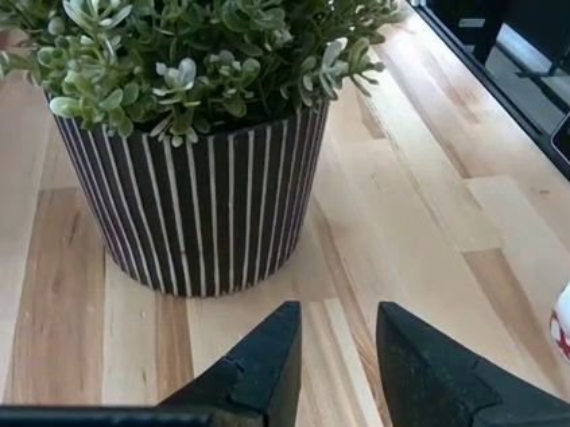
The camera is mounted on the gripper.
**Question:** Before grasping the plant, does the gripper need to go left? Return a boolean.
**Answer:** True

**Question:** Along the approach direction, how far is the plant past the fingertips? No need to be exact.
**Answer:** Still 5 centimetres.

